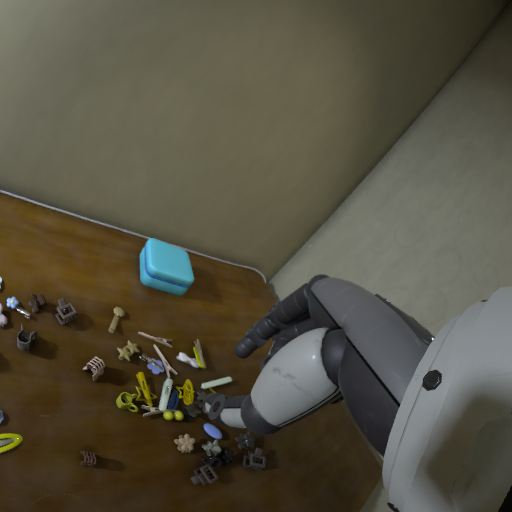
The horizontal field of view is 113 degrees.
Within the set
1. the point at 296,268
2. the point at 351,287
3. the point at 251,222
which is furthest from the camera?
the point at 296,268

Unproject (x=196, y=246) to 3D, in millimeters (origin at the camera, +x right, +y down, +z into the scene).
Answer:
(-152, -24, 650)

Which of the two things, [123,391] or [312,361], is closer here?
[312,361]

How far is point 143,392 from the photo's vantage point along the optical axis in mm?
281

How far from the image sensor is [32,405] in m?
0.167

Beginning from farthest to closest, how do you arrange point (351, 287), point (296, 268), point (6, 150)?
point (296, 268) → point (6, 150) → point (351, 287)

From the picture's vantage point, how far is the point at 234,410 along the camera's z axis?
0.092 meters

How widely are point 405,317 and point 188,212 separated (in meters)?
0.549

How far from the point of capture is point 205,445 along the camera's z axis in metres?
0.276

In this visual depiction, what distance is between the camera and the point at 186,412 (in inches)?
11.92

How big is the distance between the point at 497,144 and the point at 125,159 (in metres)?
0.953

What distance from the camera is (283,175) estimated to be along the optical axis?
61.3 centimetres

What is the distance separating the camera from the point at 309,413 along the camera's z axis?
7.3 cm

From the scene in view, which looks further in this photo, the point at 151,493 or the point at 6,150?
the point at 6,150

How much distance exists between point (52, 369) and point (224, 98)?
19.77 inches

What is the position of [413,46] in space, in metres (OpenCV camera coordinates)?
(0.433, -0.576, 0.451)

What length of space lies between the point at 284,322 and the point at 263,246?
2.083 ft

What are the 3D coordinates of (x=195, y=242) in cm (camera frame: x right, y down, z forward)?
(-15.2, -3.4, 63.9)

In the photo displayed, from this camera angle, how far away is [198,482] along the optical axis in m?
0.224

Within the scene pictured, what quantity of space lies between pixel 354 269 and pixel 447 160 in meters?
0.443

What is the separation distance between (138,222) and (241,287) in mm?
314

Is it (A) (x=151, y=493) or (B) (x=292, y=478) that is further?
(B) (x=292, y=478)

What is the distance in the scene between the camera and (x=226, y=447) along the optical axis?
294mm
